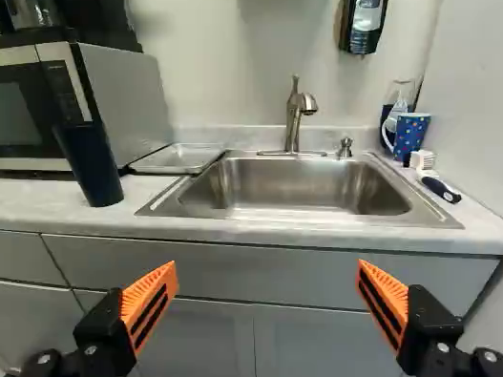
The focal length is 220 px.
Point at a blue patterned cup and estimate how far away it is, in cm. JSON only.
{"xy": [411, 128], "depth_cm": 64.2}
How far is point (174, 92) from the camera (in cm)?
83.2
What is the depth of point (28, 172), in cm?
61.7
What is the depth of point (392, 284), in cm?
14.5
